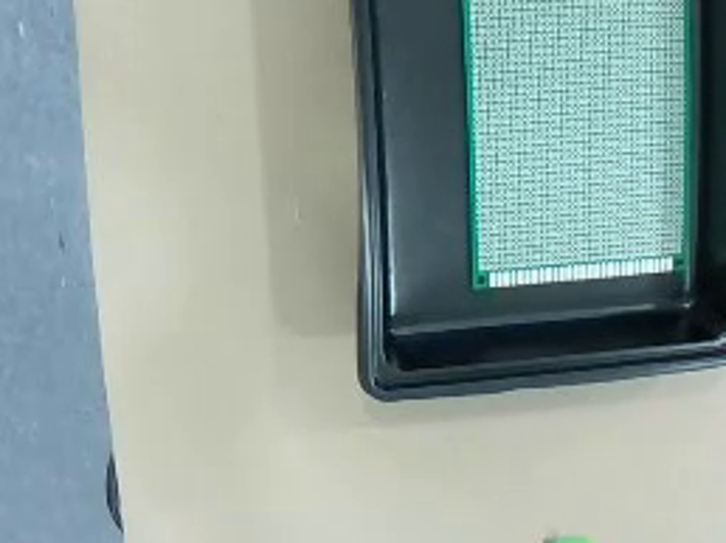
(1) Work out how far the spot at pixel x=476, y=417 is from the camera's viewpoint.
[1] 4.7in [2] 14.5in [3] 6.9in [4] 10.0in
Solution: 2
(2) Work out how far the spot at pixel x=99, y=91 is from the camera's viewpoint.
[1] 25.5in [2] 12.6in
Solution: 2
(3) Work out how far the spot at pixel x=355, y=12 is from the camera's viewpoint.
[1] 22.4in [2] 44.3in [3] 11.3in
Solution: 3
(4) Work out how far the spot at pixel x=156, y=451 is from the camera's viewpoint.
[1] 14.2in [2] 9.8in
Solution: 1
(5) Work out how far the spot at pixel x=277, y=265 is from the camera's viewpoint.
[1] 9.5in [2] 13.5in
Solution: 2
(6) Work out how far the spot at pixel x=173, y=203 is from the camera's viewpoint.
[1] 8.8in [2] 5.9in [3] 13.1in
Solution: 3
(7) What's the z-distance of the spot at pixel x=412, y=429 from the camera?
[1] 25.3in [2] 14.5in [3] 44.1in [4] 8.3in
Solution: 2
(8) Estimate the real-world distance between the spot at pixel x=355, y=12 and the spot at pixel x=476, y=417.
[1] 2.4in [2] 6.2in [3] 3.9in
Solution: 2
